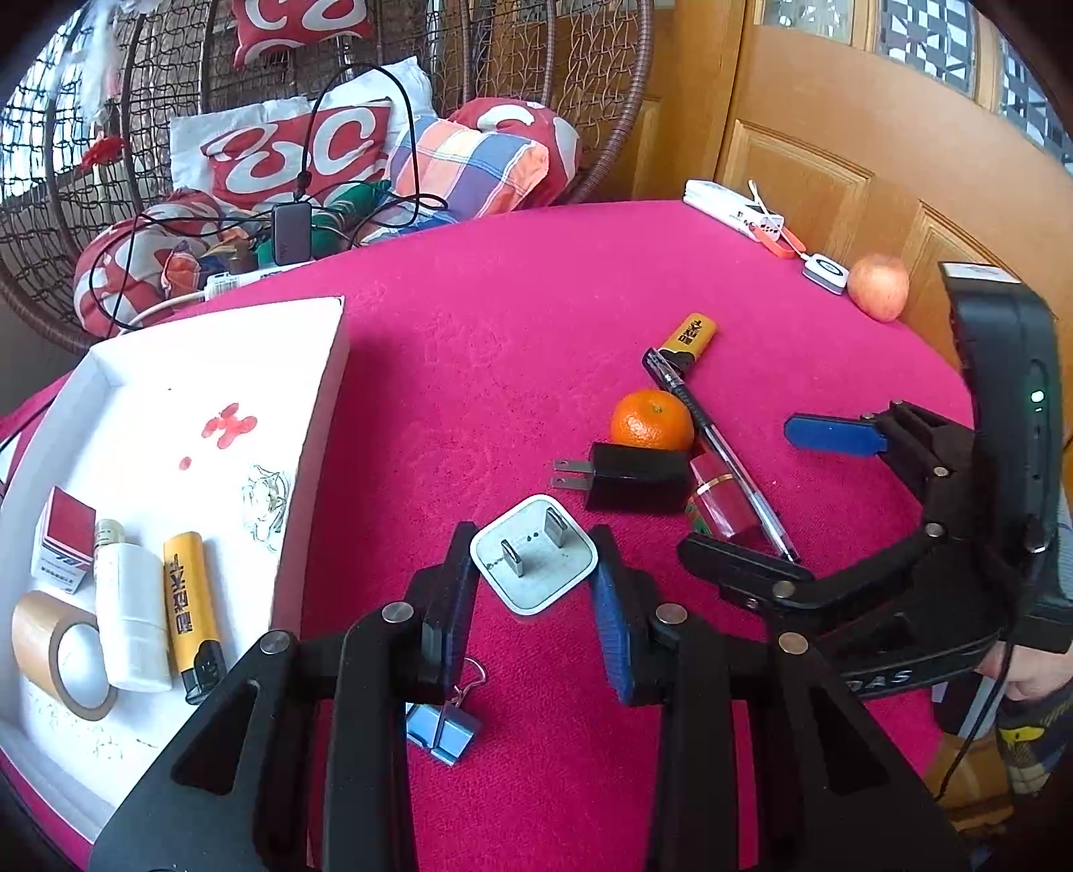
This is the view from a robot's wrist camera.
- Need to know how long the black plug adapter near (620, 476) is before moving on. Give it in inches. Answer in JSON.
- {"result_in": 2.4}
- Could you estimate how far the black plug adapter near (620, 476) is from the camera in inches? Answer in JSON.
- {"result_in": 6.4}
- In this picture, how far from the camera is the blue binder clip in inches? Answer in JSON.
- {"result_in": 4.3}
